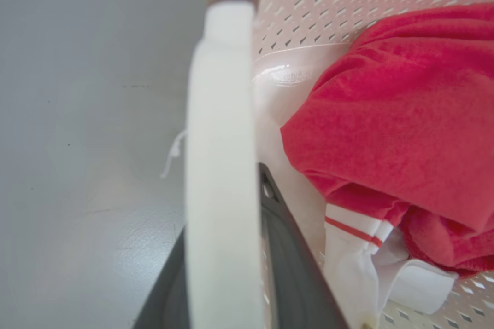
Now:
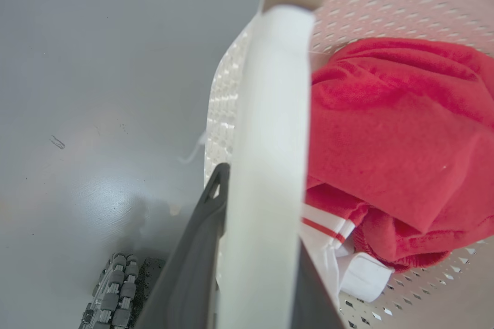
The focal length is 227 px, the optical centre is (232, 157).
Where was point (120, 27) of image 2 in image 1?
[119, 121]
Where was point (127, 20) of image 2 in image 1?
[131, 106]
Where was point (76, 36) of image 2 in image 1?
[40, 153]
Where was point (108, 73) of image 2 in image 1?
[107, 206]
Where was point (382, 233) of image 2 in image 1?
moved
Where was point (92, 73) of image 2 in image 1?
[78, 211]
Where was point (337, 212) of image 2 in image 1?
moved
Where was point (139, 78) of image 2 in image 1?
[163, 204]
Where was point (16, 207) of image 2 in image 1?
out of view
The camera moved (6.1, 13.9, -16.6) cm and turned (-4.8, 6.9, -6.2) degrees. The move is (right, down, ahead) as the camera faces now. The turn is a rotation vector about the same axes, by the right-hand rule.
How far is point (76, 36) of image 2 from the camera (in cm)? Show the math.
Match in image 1: (40, 153)
Lens distortion: too large to triangulate
Depth by eye: about 31.0 cm
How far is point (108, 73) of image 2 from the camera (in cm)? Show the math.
Match in image 1: (107, 206)
Lens distortion: small
Without the rotation = (107, 206) rotated by (4.8, -6.9, 6.2) degrees = (67, 173)
Disparity in y = 173 - 73 = 100 px
Pixels from centre = 173 - 157 = 16 px
Depth = (focal length * move down - pixels from centre * move ahead) / disparity = (227 * 13.9 - 16 * (-16.6)) / 100 = (3155.3 - (-265.6)) / 100 = 3420.9 / 100 = 34.2 cm
